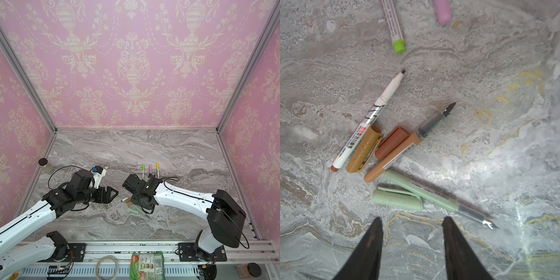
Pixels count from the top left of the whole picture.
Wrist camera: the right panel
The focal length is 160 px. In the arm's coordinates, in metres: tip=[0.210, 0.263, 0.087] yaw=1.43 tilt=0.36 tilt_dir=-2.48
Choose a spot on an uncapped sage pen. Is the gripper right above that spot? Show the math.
Uncapped sage pen: at (424, 191)
Going straight down, the gripper lands at: (428, 171)
Gap right in the picture ≈ -0.003 m
Gap up in the picture ≈ -0.018 m
Picture right, in the arm's axes = (cos(yaw), sin(yaw)) = (cos(1.43), sin(1.43)) = (0.140, 0.990)
Picture up, in the arm's axes = (-sin(yaw), cos(yaw)) = (-0.990, 0.140)
Move = gap right × picture right + gap up × picture up = -0.003 × (0.140, 0.990) + (-0.018) × (-0.990, 0.140) = (0.017, -0.005) m
New position = tip + move = (0.210, 0.263) + (0.017, -0.005) = (0.227, 0.258) m
Distance to move = √(0.017² + (-0.005)²) = 0.018 m
Lined up (within 0.02 m)? 0.018 < 0.02, so yes
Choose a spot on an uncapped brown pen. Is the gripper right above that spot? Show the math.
Uncapped brown pen: at (392, 156)
Going straight down, the gripper lands at: (428, 171)
Gap right in the picture ≈ -0.035 m
Gap up in the picture ≈ 0.016 m
Picture right, in the arm's axes = (cos(yaw), sin(yaw)) = (cos(1.43), sin(1.43)) = (0.140, 0.990)
Picture up, in the arm's axes = (-sin(yaw), cos(yaw)) = (-0.990, 0.140)
Move = gap right × picture right + gap up × picture up = -0.035 × (0.140, 0.990) + 0.016 × (-0.990, 0.140) = (-0.021, -0.032) m
New position = tip + move = (0.210, 0.263) + (-0.021, -0.032) = (0.189, 0.231) m
Distance to move = √((-0.021)² + (-0.032)²) = 0.038 m
Lined up (within 0.02 m)? 0.038 ≥ 0.02, so no
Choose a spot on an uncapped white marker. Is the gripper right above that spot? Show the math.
Uncapped white marker: at (367, 121)
Going straight down, the gripper lands at: (428, 171)
Gap right in the picture ≈ -0.060 m
Gap up in the picture ≈ 0.049 m
Picture right, in the arm's axes = (cos(yaw), sin(yaw)) = (cos(1.43), sin(1.43)) = (0.140, 0.990)
Picture up, in the arm's axes = (-sin(yaw), cos(yaw)) = (-0.990, 0.140)
Move = gap right × picture right + gap up × picture up = -0.060 × (0.140, 0.990) + 0.049 × (-0.990, 0.140) = (-0.057, -0.053) m
New position = tip + move = (0.210, 0.263) + (-0.057, -0.053) = (0.153, 0.210) m
Distance to move = √((-0.057)² + (-0.053)²) = 0.078 m
Lined up (within 0.02 m)? 0.078 ≥ 0.02, so no
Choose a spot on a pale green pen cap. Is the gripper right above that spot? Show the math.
Pale green pen cap: at (397, 199)
Going straight down, the gripper lands at: (428, 171)
Gap right in the picture ≈ -0.031 m
Gap up in the picture ≈ -0.029 m
Picture right, in the arm's axes = (cos(yaw), sin(yaw)) = (cos(1.43), sin(1.43)) = (0.140, 0.990)
Picture up, in the arm's axes = (-sin(yaw), cos(yaw)) = (-0.990, 0.140)
Move = gap right × picture right + gap up × picture up = -0.031 × (0.140, 0.990) + (-0.029) × (-0.990, 0.140) = (0.024, -0.035) m
New position = tip + move = (0.210, 0.263) + (0.024, -0.035) = (0.234, 0.228) m
Distance to move = √(0.024² + (-0.035)²) = 0.042 m
Lined up (within 0.02 m)? 0.042 ≥ 0.02, so no
